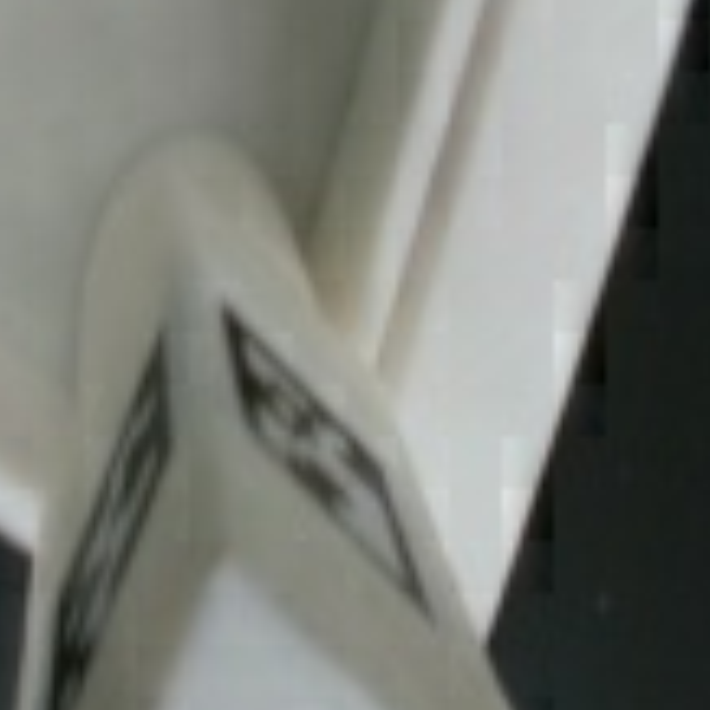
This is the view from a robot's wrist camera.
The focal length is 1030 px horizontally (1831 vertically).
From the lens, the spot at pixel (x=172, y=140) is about 14.2 cm away.
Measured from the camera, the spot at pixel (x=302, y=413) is 9.5 cm away.
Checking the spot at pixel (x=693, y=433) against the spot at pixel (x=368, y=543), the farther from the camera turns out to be the spot at pixel (x=693, y=433).
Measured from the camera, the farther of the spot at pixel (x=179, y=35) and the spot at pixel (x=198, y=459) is the spot at pixel (x=179, y=35).
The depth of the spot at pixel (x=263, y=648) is 6.3 cm.
